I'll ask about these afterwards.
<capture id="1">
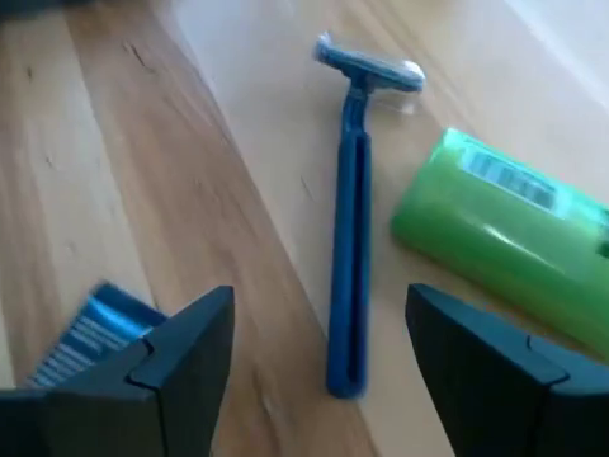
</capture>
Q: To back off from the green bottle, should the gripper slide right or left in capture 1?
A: left
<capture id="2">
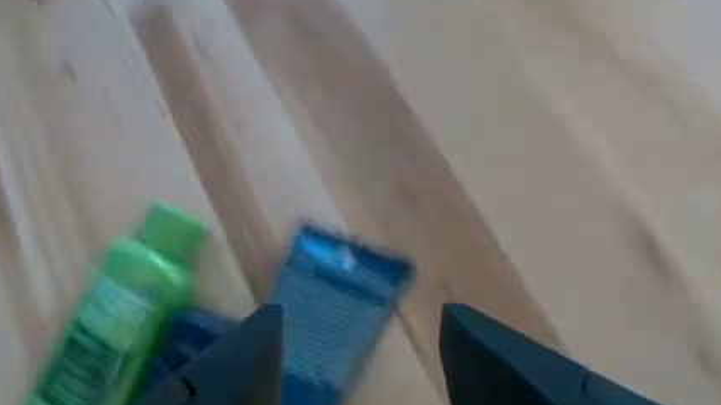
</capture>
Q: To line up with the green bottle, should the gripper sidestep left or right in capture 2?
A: left
